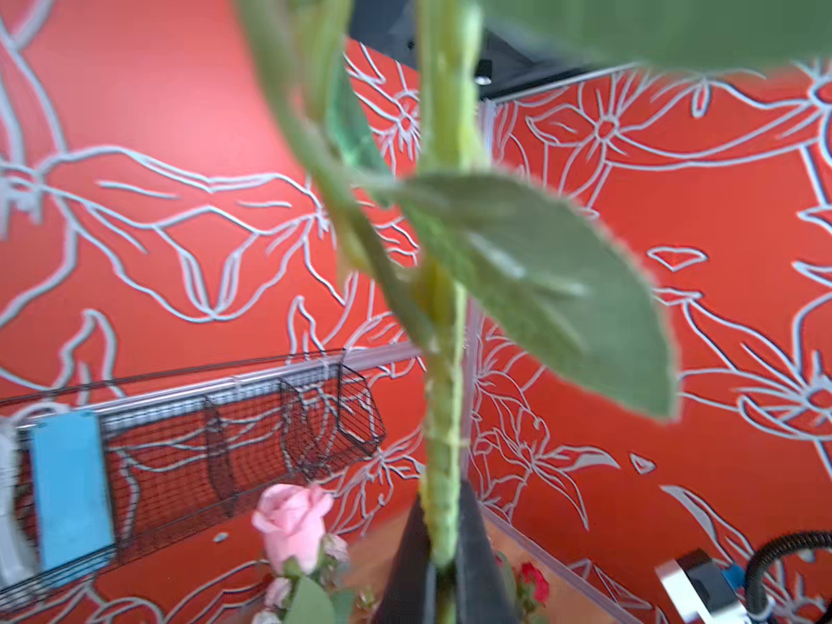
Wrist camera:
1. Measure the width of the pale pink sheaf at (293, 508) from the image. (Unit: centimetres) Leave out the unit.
5.4
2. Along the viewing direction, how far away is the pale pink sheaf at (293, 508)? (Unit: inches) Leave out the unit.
10.2
